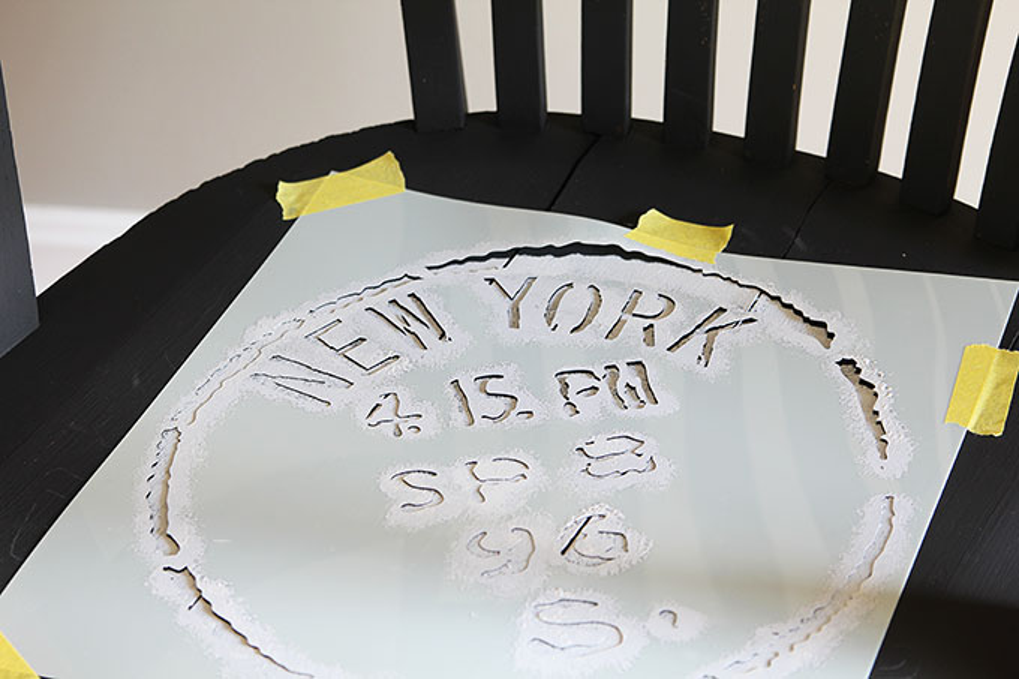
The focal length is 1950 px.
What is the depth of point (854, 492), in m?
0.64
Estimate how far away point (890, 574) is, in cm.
61.6
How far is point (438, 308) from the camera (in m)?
0.73
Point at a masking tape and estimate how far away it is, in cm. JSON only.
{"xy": [342, 188], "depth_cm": 79.9}
